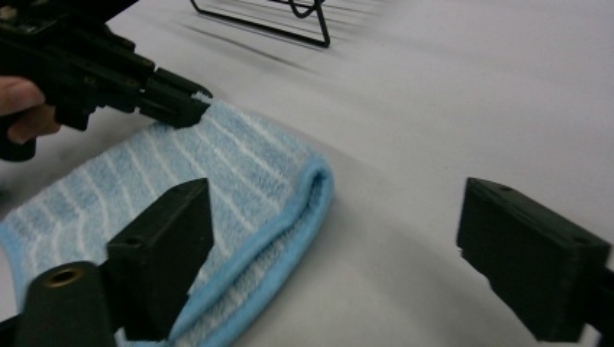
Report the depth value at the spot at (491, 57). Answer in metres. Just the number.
0.188
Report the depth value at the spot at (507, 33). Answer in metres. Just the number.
0.195
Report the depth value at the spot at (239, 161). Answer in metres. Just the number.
0.169
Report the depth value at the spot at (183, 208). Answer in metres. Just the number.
0.078
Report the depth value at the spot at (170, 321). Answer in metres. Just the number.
0.070
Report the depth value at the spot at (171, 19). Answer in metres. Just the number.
0.364
